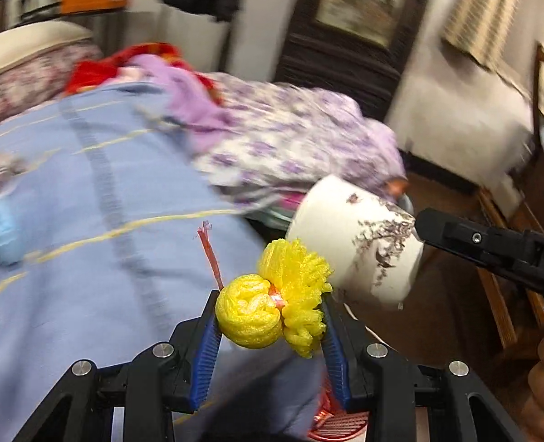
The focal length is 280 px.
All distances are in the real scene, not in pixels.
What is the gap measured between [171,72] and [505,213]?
1.055 m

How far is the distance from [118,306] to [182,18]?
4.850 feet

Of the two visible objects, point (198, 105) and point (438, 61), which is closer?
point (198, 105)

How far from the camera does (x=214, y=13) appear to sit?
838mm

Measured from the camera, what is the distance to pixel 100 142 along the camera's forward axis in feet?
0.929

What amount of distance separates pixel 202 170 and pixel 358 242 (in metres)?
0.486

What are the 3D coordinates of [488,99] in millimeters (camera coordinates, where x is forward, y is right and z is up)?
(1258, 1382, 787)

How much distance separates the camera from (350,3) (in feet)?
3.029

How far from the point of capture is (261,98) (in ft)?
3.140

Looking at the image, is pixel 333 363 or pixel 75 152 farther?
pixel 75 152

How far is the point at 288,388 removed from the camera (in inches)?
9.00

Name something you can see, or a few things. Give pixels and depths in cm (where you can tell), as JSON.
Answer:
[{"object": "yellow foam net", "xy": [273, 302]}, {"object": "blue bedsheet", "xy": [89, 209], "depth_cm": 20.8}]

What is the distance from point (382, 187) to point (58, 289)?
0.672m

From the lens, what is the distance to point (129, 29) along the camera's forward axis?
118.5cm

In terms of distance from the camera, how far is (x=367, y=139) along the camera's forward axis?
0.612 meters

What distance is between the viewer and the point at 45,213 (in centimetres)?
18.9

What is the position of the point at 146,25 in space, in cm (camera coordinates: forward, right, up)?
(117.3, -70.4, 110.3)

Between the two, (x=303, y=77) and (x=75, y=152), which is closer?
(x=75, y=152)
